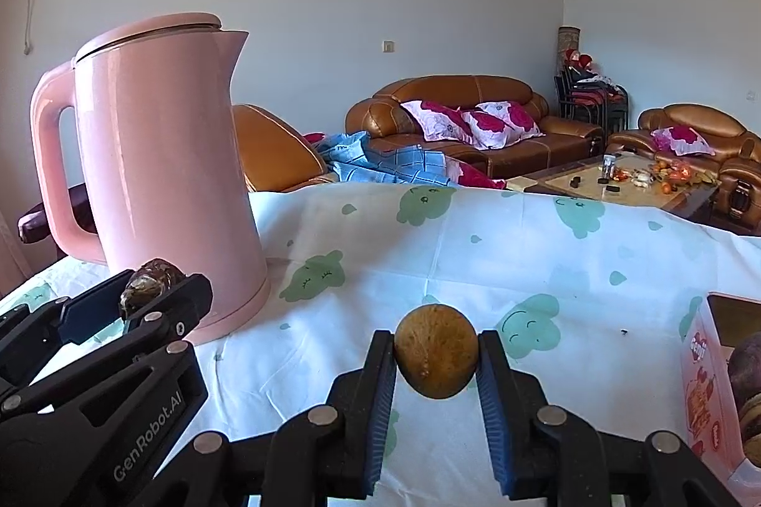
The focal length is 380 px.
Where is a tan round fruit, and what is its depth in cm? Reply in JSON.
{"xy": [436, 349], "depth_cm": 10.7}
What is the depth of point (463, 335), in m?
0.111
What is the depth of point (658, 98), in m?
3.438
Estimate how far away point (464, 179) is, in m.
1.551
